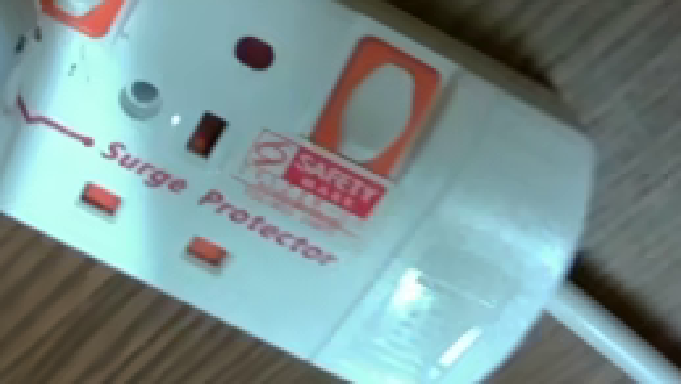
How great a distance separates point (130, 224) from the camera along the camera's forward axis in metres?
0.16

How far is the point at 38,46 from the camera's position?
0.14m

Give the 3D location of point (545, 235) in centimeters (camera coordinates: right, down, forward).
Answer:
(3.5, 0.7, 16.5)

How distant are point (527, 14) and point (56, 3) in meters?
0.09

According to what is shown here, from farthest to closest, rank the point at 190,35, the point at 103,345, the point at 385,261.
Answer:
1. the point at 103,345
2. the point at 385,261
3. the point at 190,35

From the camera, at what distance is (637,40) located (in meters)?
0.17

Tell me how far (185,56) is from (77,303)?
8.5cm

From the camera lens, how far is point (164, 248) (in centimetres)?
16.3

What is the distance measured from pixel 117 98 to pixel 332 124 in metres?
0.04

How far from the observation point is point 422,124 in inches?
6.12

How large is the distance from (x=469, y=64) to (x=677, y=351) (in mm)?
93

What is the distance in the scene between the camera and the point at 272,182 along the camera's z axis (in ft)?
0.51

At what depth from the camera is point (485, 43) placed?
173 mm

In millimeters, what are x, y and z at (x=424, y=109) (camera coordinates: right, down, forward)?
(14, -15, 155)

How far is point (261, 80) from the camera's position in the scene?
0.486 feet

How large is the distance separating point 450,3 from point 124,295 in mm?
100

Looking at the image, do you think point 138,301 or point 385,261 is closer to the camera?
point 385,261

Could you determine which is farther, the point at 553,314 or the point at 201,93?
the point at 553,314

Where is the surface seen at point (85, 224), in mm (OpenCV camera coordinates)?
(-49, 7, 160)

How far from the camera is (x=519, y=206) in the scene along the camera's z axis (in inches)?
6.42

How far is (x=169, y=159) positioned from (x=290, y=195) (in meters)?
0.02

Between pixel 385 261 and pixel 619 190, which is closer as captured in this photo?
pixel 385 261

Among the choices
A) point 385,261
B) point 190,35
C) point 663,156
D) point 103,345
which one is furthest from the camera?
point 103,345
